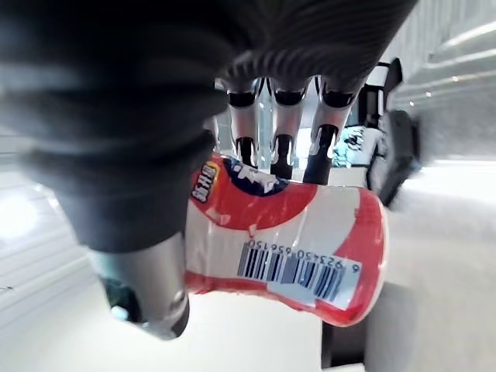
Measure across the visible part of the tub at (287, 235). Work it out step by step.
Real size ≈ 5.3 cm
Endpoints: (272, 299), (300, 183)
Apparent size = sqrt((300 - 272)^2 + (299 - 183)^2) = 119 px
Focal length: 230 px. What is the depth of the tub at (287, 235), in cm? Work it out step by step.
Depth = focal length * real size / apparent size = 230 * 5.3 / 119 = 10.2 cm
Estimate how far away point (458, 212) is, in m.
0.23
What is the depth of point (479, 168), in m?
0.20
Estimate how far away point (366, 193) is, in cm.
10.7
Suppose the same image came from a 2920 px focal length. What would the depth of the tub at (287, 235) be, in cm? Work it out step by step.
Depth = focal length * real size / apparent size = 2920 * 5.3 / 119 = 130.1 cm
